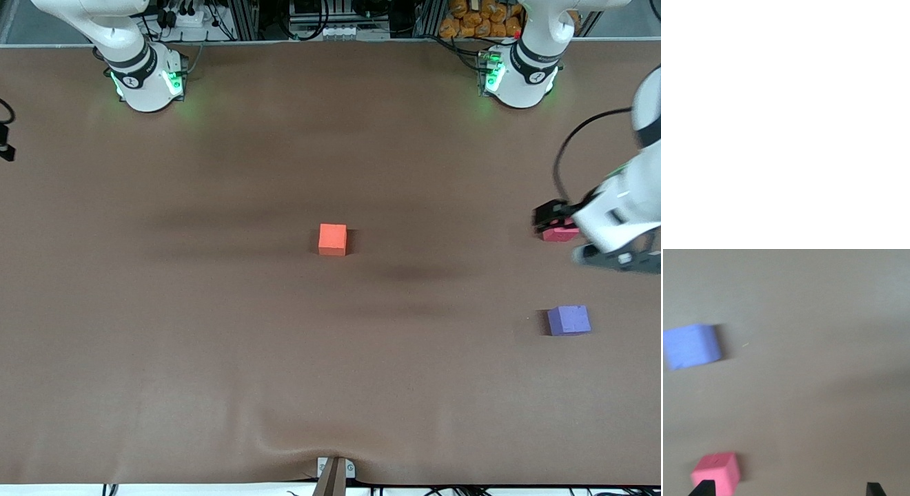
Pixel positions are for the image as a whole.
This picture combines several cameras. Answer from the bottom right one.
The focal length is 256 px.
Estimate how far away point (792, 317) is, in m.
0.43
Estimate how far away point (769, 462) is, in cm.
50.5
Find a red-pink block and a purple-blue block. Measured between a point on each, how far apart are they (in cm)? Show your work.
Red-pink block: pixel (717, 474), depth ≈ 44.2 cm
Purple-blue block: pixel (691, 346), depth ≈ 38.2 cm
Gap in the image plane ≈ 21.0 cm
Depth gap = 44.2 - 38.2 = 6.0 cm
Distance = √(gap in the image plane² + depth gap²) = √(21.0² + 6.0²) = 21.8 cm
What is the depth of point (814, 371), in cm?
45.7
